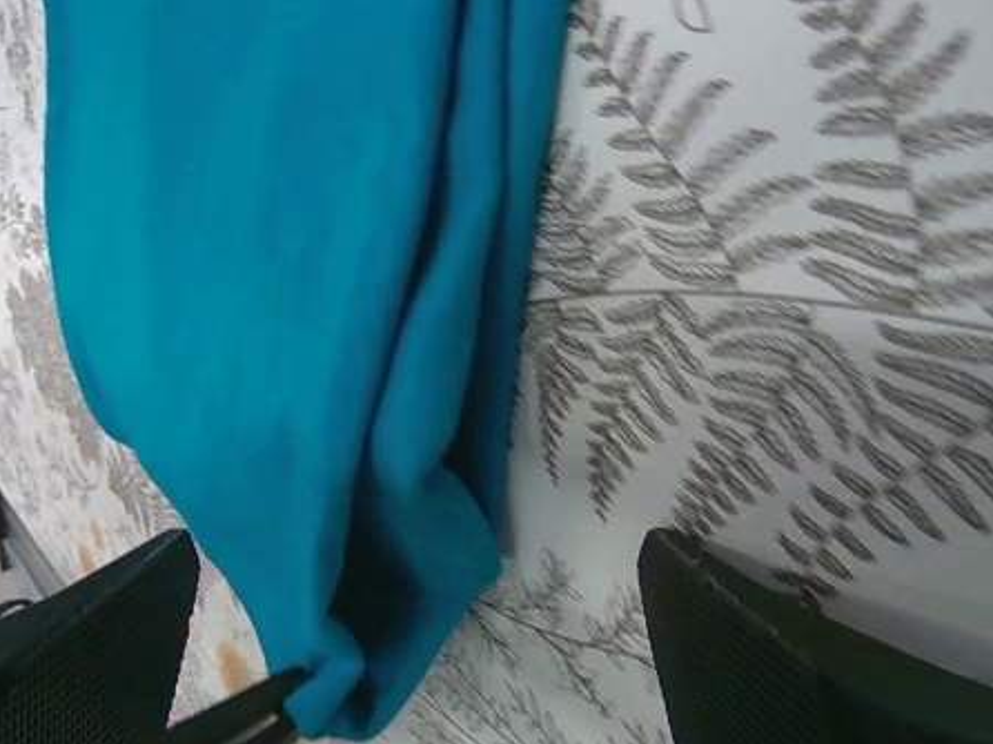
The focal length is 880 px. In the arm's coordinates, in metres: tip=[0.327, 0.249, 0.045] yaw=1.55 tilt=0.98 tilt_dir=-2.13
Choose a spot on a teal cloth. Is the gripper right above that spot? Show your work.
Teal cloth: pixel (303, 85)
Where the gripper would land: (557, 490)
Offset right in the picture ~ -0.051 m
Offset up in the picture ~ 0.071 m
Picture right, in the arm's axes = (cos(yaw), sin(yaw)) = (cos(1.55), sin(1.55)) = (0.021, 1.000)
Picture up, in the arm's axes = (-sin(yaw), cos(yaw)) = (-1.000, 0.021)
Move = offset right * picture right + offset up * picture up = -0.051 * (0.021, 1.000) + 0.071 * (-1.000, 0.021) = (-0.072, -0.050) m
Goal = tip + move = (0.327, 0.249) + (-0.072, -0.050) = (0.255, 0.199) m
Length of the move = sqrt((-0.072)**2 + (-0.050)**2) = 0.088 m
Lined up (within 0.02 m)? 0.088 >= 0.02, so no
